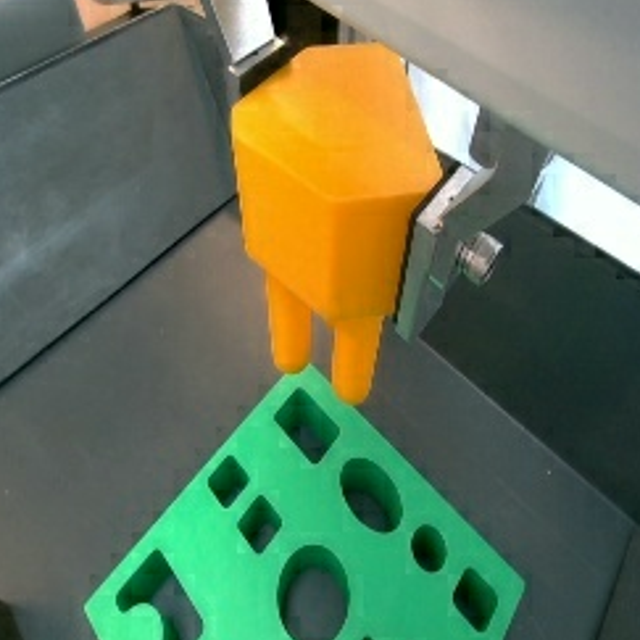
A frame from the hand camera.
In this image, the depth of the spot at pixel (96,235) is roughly 48.6 cm.
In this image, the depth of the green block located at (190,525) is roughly 31.9 cm.
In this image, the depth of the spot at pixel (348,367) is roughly 17.0 cm.
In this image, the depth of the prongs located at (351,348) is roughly 16.2 cm.
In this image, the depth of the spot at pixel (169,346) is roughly 46.2 cm.
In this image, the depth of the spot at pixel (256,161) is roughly 12.4 cm.
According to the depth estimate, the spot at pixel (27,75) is 44.8 cm from the camera.
